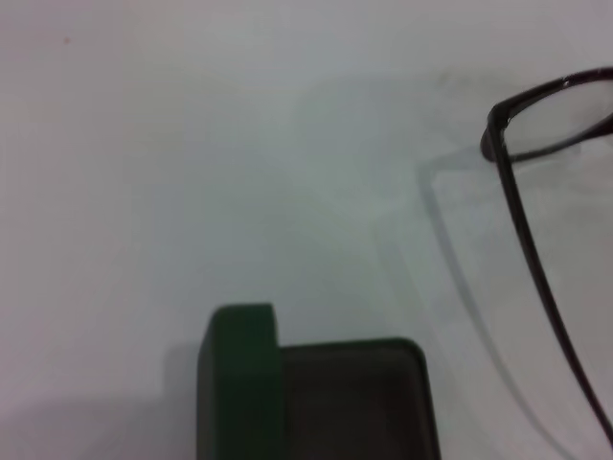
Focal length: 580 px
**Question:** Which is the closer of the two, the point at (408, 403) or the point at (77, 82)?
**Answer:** the point at (408, 403)

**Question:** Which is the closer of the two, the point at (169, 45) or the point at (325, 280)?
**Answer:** the point at (325, 280)

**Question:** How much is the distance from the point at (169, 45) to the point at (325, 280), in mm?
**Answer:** 139 millimetres

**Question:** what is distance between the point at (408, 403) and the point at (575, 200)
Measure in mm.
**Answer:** 115 millimetres

